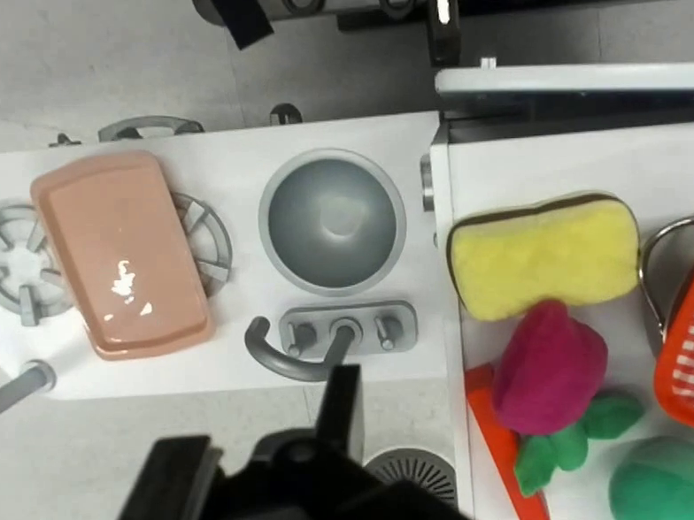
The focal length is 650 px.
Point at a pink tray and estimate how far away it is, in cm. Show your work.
Location: (117, 211)
Edge pixels: (88, 159), (159, 355)
Apparent size = √((159 − 88)² + (355 − 159)²) = 208 px
Actual size ≈ 23.0 cm
Depth = focal length × actual size / apparent size = 650 × 23.0 / 208 = 71.9 cm
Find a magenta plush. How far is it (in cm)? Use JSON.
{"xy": [551, 368], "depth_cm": 28.8}
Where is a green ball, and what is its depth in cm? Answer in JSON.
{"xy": [679, 486], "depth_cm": 31.6}
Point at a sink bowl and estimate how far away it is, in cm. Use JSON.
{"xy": [334, 226], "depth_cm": 75.9}
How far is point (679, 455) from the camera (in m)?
0.329
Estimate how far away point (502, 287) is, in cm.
29.3
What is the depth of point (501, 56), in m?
1.101
